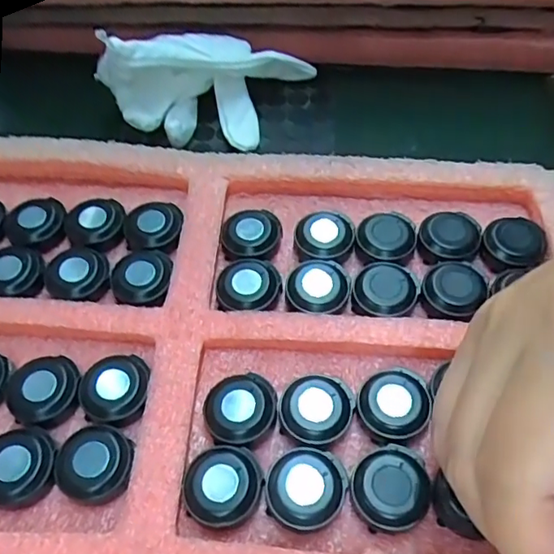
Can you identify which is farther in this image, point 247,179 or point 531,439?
point 247,179

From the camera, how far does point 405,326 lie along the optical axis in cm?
24.7

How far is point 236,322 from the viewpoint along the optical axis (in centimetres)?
25.2

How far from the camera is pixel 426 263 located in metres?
0.28

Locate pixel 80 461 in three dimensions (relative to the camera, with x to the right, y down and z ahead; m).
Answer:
(-0.076, 0.072, 0.218)

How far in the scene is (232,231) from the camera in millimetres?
281

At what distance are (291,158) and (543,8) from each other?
18.1 centimetres

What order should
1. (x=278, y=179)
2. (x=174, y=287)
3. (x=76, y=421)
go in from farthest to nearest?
(x=278, y=179), (x=174, y=287), (x=76, y=421)

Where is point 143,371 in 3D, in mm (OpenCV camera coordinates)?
(-57, 41, 242)

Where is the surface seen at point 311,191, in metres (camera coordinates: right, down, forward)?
(0.019, -0.046, 0.304)

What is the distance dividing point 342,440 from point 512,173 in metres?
0.17

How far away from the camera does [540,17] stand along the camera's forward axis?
0.34 metres

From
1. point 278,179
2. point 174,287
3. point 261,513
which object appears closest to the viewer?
point 261,513

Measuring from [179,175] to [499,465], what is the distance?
224 millimetres

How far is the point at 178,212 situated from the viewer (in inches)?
11.39

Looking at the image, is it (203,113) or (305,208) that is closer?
(305,208)

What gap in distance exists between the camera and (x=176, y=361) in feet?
0.80

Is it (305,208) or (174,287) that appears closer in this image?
(174,287)

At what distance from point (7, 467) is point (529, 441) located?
18.8cm

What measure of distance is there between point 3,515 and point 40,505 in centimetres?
1.4

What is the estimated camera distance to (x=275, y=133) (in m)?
0.36

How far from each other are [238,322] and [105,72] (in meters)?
0.19

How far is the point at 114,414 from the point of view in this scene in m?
0.23
